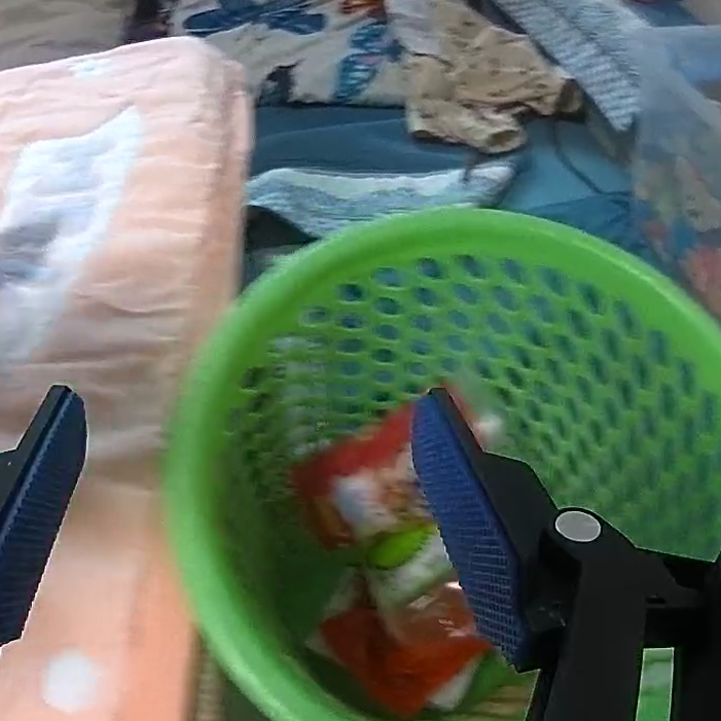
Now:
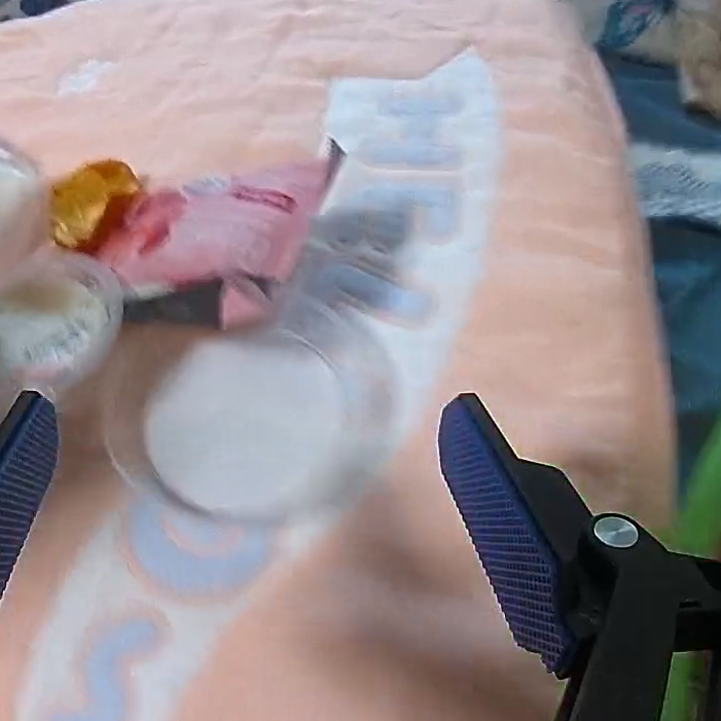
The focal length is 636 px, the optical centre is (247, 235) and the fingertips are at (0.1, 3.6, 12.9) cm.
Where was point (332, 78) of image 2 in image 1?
[28, 142]
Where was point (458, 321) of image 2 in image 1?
[74, 278]
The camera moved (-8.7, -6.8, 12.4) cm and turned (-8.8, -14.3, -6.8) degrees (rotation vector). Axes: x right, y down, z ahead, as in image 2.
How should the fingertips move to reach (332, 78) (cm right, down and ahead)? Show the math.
Match in image 1: (28, 142)
Lens distortion: too large to triangulate
Estimated depth ≈ 35.5 cm
Right of the camera ≈ 4.9 cm
Down from the camera ≈ -9.0 cm
Offset = (right, down, depth) − fingertips = (4.9, -9.0, 35.5) − (0.1, 3.6, 12.9) = (4.8, -12.6, 22.6) cm
Between the fingers? no
